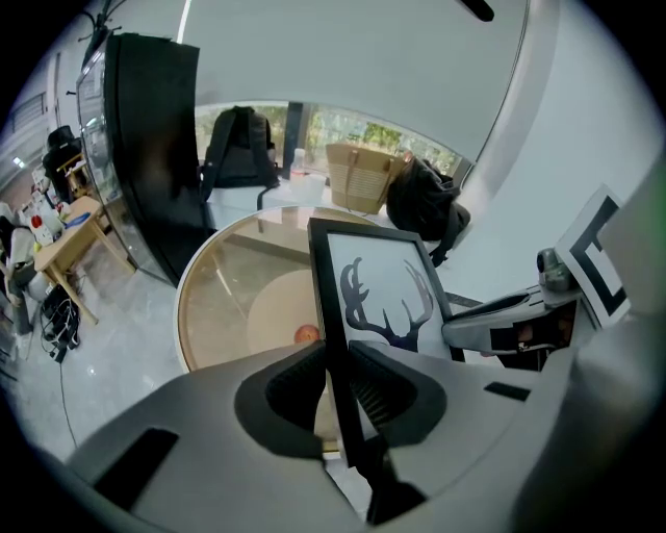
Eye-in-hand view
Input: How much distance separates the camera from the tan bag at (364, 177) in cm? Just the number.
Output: 58.2
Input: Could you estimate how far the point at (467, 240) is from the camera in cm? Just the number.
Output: 63.0
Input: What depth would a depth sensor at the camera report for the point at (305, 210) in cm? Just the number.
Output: 50.1
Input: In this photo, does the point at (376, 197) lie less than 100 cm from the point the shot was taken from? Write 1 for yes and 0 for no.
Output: 1
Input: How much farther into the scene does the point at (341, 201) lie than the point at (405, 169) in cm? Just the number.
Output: 16.0
